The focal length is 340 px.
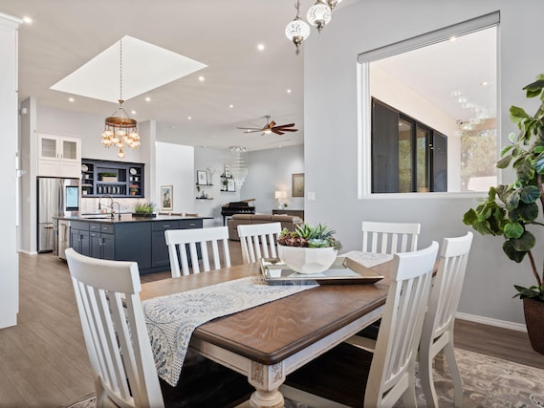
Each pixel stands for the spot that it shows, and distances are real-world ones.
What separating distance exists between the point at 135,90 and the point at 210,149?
638 cm

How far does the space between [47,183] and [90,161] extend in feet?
3.98

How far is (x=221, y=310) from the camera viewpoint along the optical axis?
3.78 feet

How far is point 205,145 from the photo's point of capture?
12.2 m

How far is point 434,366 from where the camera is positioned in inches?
85.9

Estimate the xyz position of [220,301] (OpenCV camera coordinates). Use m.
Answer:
(-0.19, 0.36, 1.25)

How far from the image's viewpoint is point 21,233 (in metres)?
7.26

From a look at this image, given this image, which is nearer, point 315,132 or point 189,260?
point 315,132

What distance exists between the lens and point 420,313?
4.01 ft

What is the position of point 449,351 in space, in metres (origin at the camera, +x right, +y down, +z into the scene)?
(0.92, 0.76, 1.75)

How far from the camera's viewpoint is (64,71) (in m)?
5.43

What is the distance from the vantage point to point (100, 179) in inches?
328

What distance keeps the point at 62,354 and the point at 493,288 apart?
11.4 feet

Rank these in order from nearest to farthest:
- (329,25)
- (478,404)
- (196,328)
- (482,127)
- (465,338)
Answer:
(196,328), (478,404), (465,338), (482,127), (329,25)

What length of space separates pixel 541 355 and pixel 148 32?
4.96 metres

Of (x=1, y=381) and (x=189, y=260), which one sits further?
(x=189, y=260)

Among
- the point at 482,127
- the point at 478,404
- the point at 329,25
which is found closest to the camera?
the point at 478,404

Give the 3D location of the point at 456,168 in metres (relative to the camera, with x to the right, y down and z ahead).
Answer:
(1.84, -0.35, 3.39)

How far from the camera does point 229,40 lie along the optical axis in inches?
171

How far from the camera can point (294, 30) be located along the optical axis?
202 cm

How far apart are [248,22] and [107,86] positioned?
387 cm

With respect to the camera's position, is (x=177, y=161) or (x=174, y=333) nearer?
(x=174, y=333)

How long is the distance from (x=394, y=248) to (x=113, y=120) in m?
4.95
